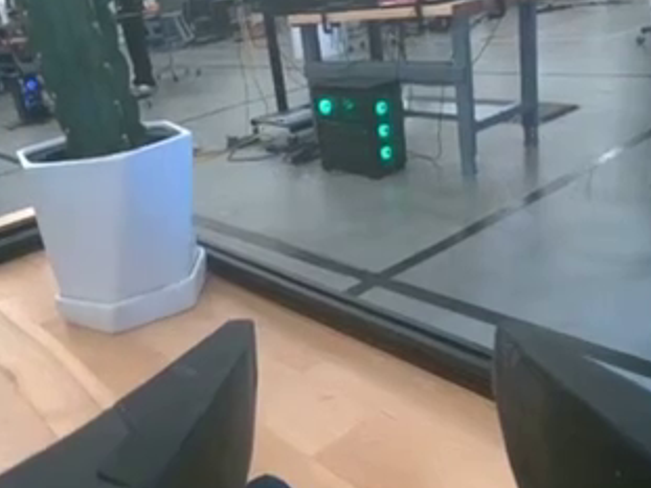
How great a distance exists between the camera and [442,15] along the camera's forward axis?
9.344 feet

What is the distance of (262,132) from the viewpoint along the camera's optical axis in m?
3.949

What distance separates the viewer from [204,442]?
0.074 metres

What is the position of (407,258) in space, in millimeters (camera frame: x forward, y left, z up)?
(2541, -302, -55)

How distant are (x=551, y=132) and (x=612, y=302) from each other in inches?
72.66

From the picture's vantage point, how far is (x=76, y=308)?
1.812 ft

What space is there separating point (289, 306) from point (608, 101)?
3806 mm

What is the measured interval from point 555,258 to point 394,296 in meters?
0.595

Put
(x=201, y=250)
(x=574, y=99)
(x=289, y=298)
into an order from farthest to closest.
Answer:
1. (x=574, y=99)
2. (x=201, y=250)
3. (x=289, y=298)

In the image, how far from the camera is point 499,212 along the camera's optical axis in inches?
112.66

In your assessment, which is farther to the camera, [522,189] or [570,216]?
[522,189]

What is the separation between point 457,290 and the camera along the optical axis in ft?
7.433

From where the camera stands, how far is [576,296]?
211.9 cm

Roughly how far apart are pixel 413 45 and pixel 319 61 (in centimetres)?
49.2

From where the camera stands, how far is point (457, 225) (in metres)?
2.759

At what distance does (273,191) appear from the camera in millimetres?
3463

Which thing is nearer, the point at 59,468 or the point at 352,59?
the point at 59,468

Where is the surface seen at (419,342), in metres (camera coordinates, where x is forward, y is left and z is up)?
(0.444, -0.061, -0.064)

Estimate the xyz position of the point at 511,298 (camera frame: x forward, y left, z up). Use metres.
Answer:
(2.157, -0.587, -0.172)

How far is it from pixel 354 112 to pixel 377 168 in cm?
29.8

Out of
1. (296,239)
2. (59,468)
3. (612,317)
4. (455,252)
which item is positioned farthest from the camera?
(296,239)

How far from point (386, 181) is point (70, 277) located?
2.894 meters

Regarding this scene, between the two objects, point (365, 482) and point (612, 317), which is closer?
point (365, 482)
